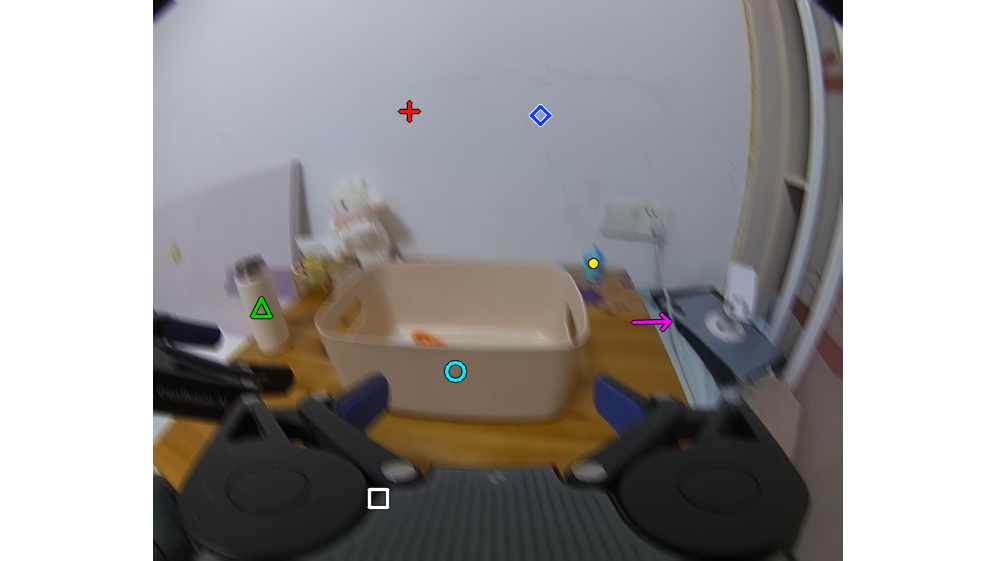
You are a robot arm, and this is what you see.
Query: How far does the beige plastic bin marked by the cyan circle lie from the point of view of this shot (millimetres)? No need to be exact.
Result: 306 mm
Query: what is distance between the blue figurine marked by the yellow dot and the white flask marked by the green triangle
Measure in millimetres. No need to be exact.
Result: 651 mm
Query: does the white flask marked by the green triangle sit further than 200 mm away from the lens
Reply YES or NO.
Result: YES
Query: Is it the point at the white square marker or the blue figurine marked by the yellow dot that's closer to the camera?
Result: the point at the white square marker
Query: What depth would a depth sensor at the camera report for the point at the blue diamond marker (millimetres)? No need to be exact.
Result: 621 mm
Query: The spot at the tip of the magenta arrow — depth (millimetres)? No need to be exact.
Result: 653 mm
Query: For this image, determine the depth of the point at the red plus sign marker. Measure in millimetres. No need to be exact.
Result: 643 mm
